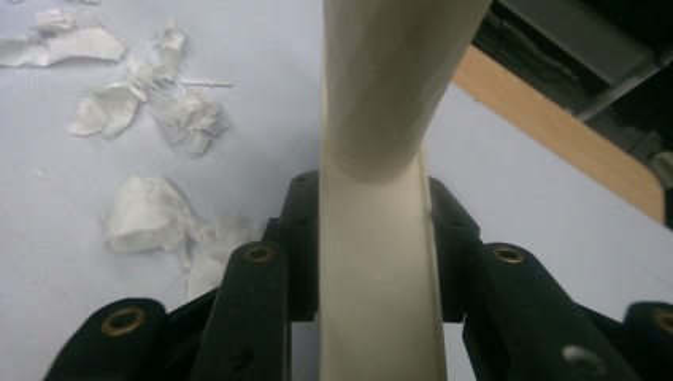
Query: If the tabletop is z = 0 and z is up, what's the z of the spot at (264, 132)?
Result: 0.0 cm
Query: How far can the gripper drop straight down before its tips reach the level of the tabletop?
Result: 6.4 cm
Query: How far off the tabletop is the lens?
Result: 15.9 cm
